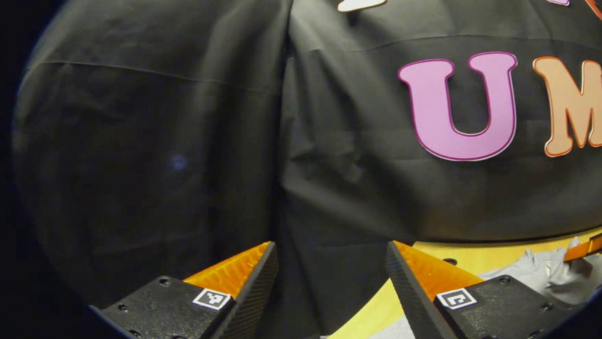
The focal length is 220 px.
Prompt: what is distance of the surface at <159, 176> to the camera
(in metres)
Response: Approximately 0.357 m.

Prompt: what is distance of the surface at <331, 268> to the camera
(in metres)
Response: Approximately 0.692 m.

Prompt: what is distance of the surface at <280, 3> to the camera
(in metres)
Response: Approximately 0.570 m.

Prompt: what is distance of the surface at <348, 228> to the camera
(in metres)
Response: Approximately 0.662 m.

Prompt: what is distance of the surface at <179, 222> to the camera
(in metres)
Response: Approximately 0.388 m.

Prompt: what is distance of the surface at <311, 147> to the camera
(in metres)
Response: Approximately 0.657 m.

